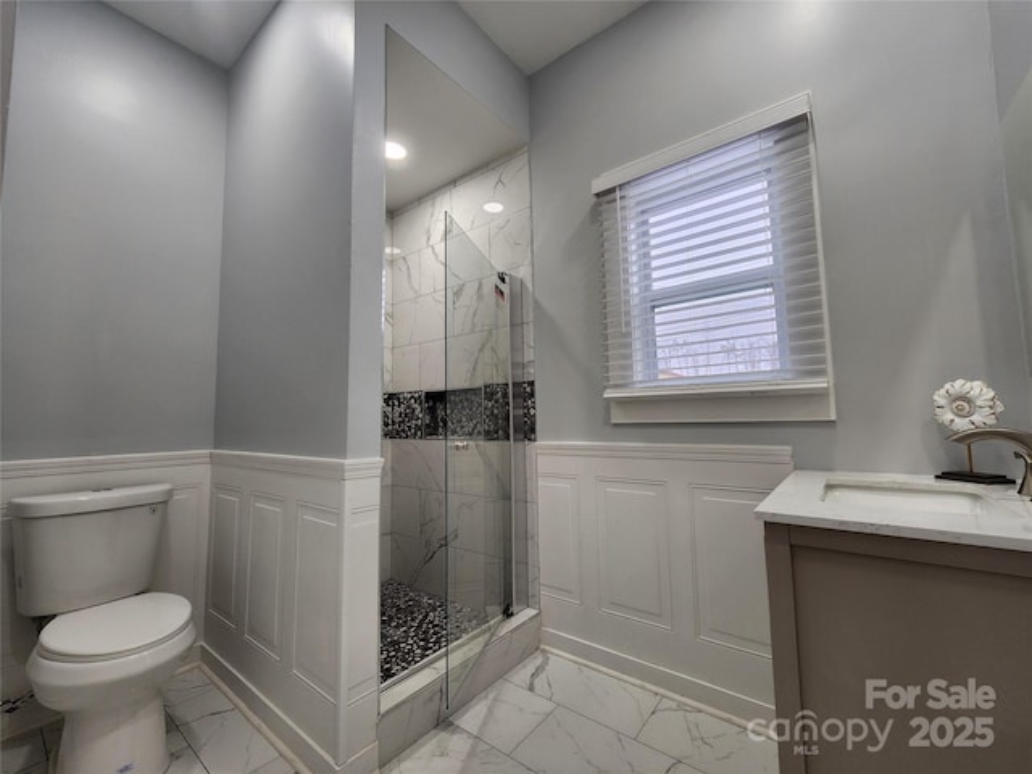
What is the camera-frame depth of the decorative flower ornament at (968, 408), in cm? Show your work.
Edges: (932, 406), (1004, 406)
Physical span parallel to the image plane ≈ 19.1 cm
Apparent span = 1004 − 932 = 72 px
Focal length ≈ 440 px
Depth = focal length × physical span / apparent span = 440 × 19.1 / 72 = 116.7 cm
